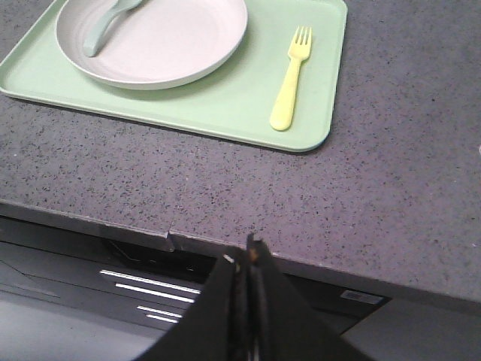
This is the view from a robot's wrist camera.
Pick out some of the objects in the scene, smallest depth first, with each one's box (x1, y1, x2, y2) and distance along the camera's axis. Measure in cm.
1. green tray: [0, 0, 347, 152]; 40.7 cm
2. grayish green spoon: [83, 0, 143, 57]; 43.6 cm
3. yellow plastic fork: [270, 26, 313, 131]; 44.8 cm
4. light pink plate: [56, 0, 247, 90]; 45.3 cm

